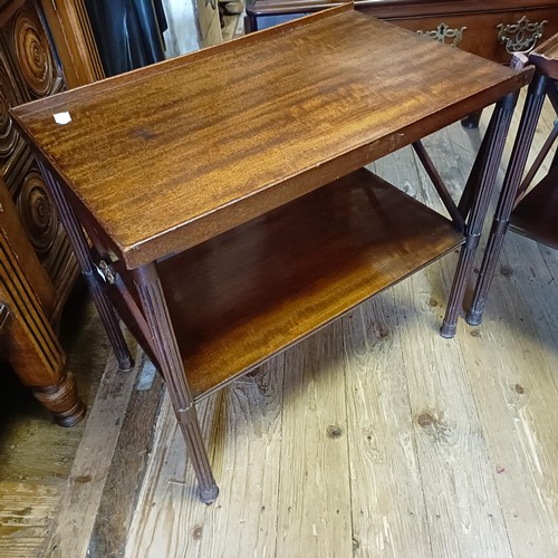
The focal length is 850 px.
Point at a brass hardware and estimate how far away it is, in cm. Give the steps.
Pixel: (520, 35)
Endpoints: (498, 39), (547, 22)
Span in the image = √((547 − 498)² + (39 − 22)²) = 52 px
True span ≈ 9.9 cm
Distance from the camera = focal length × true span ÷ span in the image = 850 × 9.9 ÷ 52 = 161.8 cm
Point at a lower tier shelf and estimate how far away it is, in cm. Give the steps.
Pixel: (294, 272)
Endpoints: (175, 333), (427, 208)
Span in the image = √((427 − 175)² + (333 − 208)²) = 281 px
True span ≈ 46.1 cm
Distance from the camera = focal length × true span ÷ span in the image = 850 × 46.1 ÷ 281 = 139.4 cm
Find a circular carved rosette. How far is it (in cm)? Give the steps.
Pixel: (34, 54)
Endpoints: (22, 9), (44, 96)
Span in the image = √((44 − 22)² + (96 − 9)²) = 90 px
True span ≈ 15.1 cm
Distance from the camera = focal length × true span ÷ span in the image = 850 × 15.1 ÷ 90 = 142.6 cm
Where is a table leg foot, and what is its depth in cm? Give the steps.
Pixel: (61, 401)
Endpoints: (50, 386), (78, 421)
Span in the image = √((78 − 50)² + (421 − 386)²) = 45 px
True span ≈ 7.6 cm
Distance from the camera = focal length × true span ÷ span in the image = 850 × 7.6 ÷ 45 = 143.6 cm
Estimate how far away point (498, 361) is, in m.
1.544
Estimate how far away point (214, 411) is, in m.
1.494
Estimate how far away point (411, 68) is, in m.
1.267
